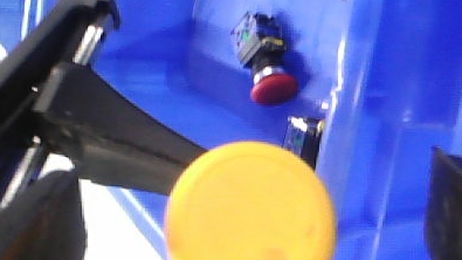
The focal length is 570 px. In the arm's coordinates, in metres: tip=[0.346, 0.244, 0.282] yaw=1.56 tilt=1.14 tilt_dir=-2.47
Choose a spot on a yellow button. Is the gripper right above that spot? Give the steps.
Yellow button: at (250, 216)
Where the gripper would land: (305, 209)
Offset right in the image ~ -0.009 m
Offset up in the image ~ -0.001 m
Image right, in the arm's axes = (cos(yaw), sin(yaw)) = (cos(1.56), sin(1.56)) = (0.011, 1.000)
Image up, in the arm's axes = (-sin(yaw), cos(yaw)) = (-1.000, 0.011)
Move = offset right * image right + offset up * image up = -0.009 * (0.011, 1.000) + (-0.001) * (-1.000, 0.011) = (0.001, -0.009) m
Goal = tip + move = (0.346, 0.244) + (0.001, -0.009) = (0.347, 0.235) m
Distance to move = sqrt(0.001**2 + (-0.009)**2) = 0.009 m
Lined up (within 0.02 m)? 0.009 < 0.02, so yes
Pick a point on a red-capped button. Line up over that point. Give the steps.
Red-capped button: at (276, 89)
Where the gripper would land: (305, 209)
Offset right in the image ~ -0.244 m
Offset up in the image ~ 0.141 m
Image right, in the arm's axes = (cos(yaw), sin(yaw)) = (cos(1.56), sin(1.56)) = (0.011, 1.000)
Image up, in the arm's axes = (-sin(yaw), cos(yaw)) = (-1.000, 0.011)
Move = offset right * image right + offset up * image up = -0.244 * (0.011, 1.000) + 0.141 * (-1.000, 0.011) = (-0.144, -0.242) m
Goal = tip + move = (0.346, 0.244) + (-0.144, -0.242) = (0.202, 0.002) m
Distance to move = sqrt((-0.144)**2 + (-0.242)**2) = 0.282 m
Lined up to begin with (within 0.02 m)? 0.282 >= 0.02, so no
